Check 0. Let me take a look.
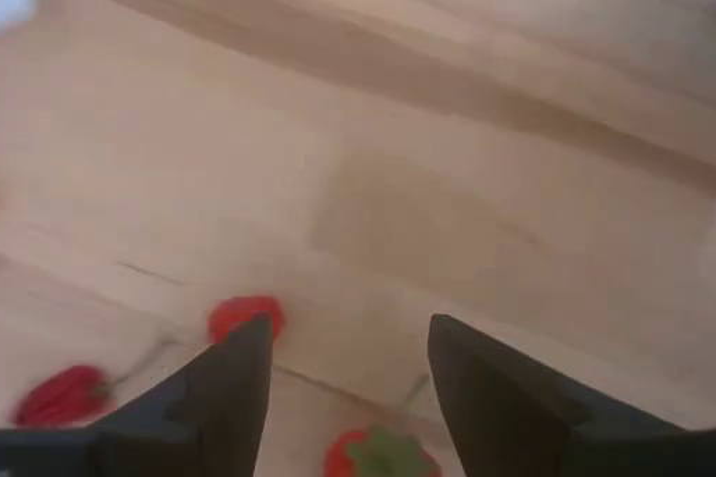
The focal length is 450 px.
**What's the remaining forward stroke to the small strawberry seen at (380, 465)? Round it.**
about 0.03 m

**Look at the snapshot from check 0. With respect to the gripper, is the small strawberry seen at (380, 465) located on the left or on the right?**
right

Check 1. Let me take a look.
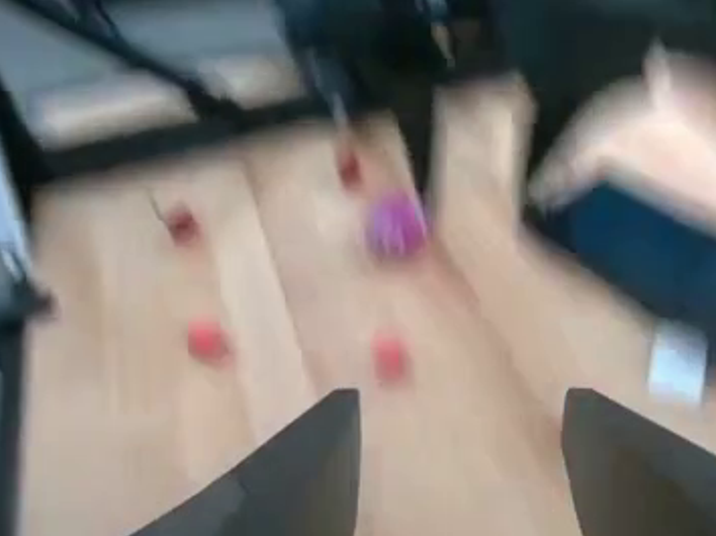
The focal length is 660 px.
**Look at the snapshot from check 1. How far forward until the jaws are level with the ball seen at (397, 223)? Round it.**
about 0.42 m

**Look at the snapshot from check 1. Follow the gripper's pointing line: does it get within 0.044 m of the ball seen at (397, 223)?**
nope

